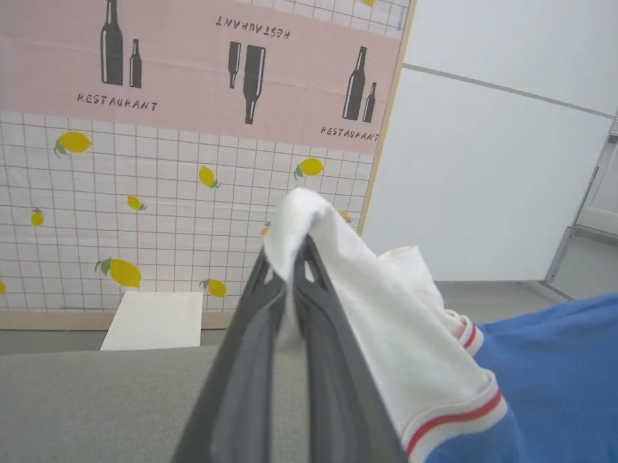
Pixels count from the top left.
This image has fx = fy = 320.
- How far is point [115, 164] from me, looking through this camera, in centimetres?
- ~71.5 cm
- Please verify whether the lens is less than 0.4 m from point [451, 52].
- Nope
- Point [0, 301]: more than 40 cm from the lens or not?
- Yep
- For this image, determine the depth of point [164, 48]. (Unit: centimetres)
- ~65.4 cm
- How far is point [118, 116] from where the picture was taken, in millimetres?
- ~677 mm
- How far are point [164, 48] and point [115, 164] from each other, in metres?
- ~0.297 m
